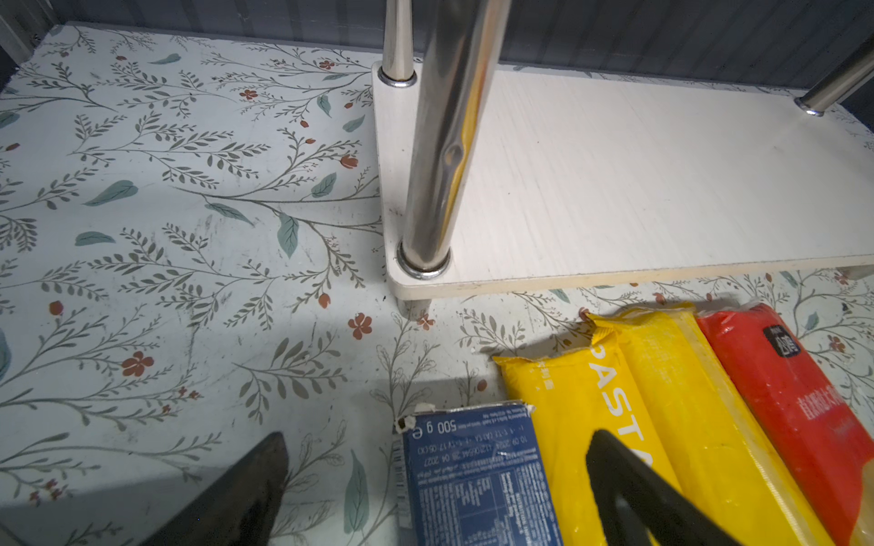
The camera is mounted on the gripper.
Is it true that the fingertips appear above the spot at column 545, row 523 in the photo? Yes
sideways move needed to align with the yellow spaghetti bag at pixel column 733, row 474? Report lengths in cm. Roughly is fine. Right 17 cm
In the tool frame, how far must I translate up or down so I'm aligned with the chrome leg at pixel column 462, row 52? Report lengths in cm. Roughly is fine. Up 10 cm
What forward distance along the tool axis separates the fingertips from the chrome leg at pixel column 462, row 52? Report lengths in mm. 31 mm
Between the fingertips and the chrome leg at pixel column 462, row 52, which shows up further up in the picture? The chrome leg at pixel column 462, row 52
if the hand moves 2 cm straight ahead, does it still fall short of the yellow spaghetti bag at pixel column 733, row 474 Yes
